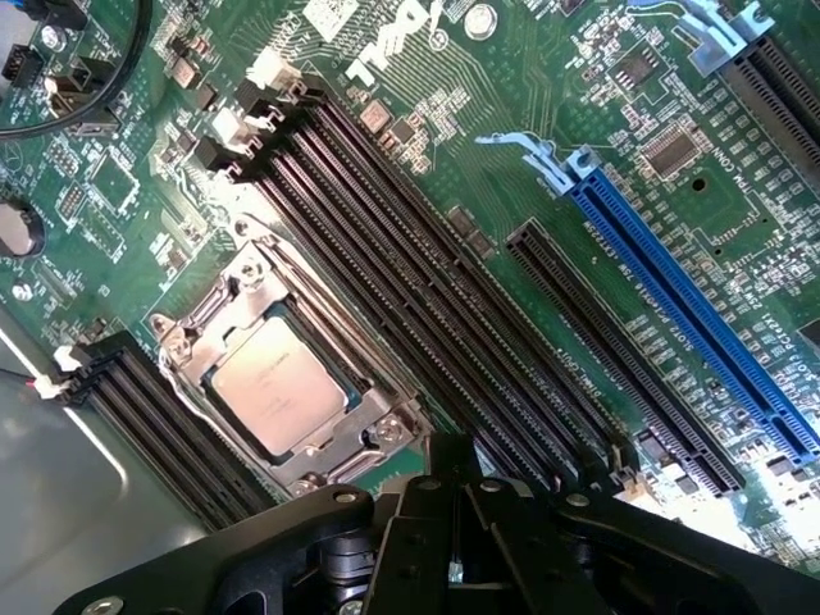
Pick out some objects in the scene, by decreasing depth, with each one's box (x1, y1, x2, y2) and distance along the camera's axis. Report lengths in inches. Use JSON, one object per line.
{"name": "black RAM slot", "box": [64, 332, 277, 532], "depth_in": 7.9}
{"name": "green motherboard", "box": [0, 0, 820, 577], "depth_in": 7.1}
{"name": "black PCIe slot", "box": [258, 178, 556, 488], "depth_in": 6.1}
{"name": "black PCIe slot", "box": [292, 128, 596, 470], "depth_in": 5.7}
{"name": "black PCIe slot", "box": [311, 105, 638, 469], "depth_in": 5.7}
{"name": "black PCIe slot", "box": [507, 220, 744, 495], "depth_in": 5.1}
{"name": "blue PCIe slot", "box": [569, 169, 820, 466], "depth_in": 4.8}
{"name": "black PCIe slot", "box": [723, 37, 820, 187], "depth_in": 4.1}

